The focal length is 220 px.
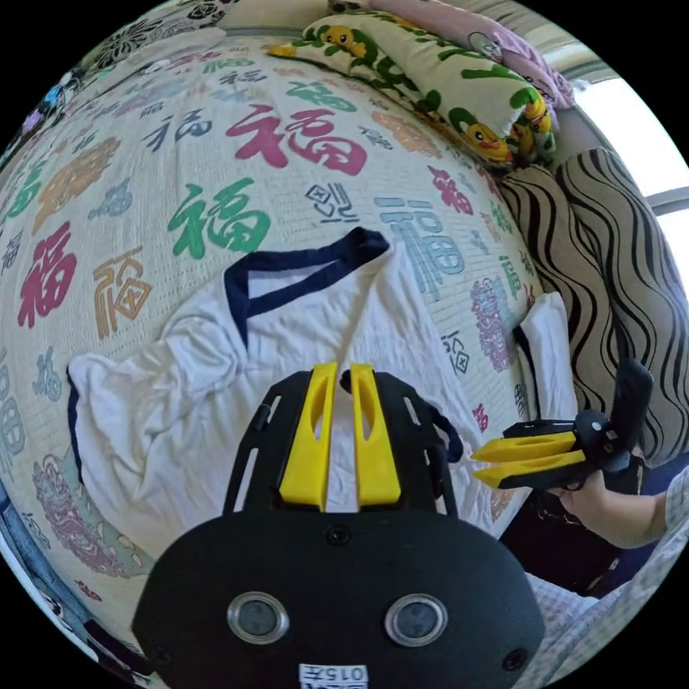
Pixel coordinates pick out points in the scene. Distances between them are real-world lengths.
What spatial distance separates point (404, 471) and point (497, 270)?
0.399 m

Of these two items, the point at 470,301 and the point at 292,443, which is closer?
the point at 292,443

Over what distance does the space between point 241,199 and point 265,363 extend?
0.499ft

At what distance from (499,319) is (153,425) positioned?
16.63 inches

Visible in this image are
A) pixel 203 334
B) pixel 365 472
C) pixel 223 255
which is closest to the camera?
pixel 365 472

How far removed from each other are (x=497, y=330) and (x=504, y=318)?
0.042 meters

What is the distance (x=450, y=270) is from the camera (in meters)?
0.261

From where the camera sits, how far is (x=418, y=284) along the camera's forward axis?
23.0cm

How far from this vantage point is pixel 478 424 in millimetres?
240

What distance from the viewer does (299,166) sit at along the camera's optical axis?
0.198 metres

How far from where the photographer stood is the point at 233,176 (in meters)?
0.167

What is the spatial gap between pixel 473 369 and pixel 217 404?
0.274 metres

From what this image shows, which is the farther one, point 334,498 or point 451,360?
point 451,360

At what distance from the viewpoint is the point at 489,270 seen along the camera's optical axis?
31.1 cm

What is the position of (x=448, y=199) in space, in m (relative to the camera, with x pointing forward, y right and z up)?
(0.304, 0.172, 0.243)

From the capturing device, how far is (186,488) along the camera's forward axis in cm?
11.9

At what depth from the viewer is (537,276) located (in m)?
0.446

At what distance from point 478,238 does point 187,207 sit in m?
0.411

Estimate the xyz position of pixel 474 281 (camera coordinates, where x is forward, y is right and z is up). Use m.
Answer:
(0.281, 0.184, 0.092)

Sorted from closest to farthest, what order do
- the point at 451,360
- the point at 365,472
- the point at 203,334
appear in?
the point at 365,472 < the point at 203,334 < the point at 451,360

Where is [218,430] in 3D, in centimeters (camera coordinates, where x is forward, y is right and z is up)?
(13.7, -9.0, -6.0)

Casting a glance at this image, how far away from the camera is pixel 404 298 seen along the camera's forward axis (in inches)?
8.55

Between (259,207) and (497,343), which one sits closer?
(259,207)
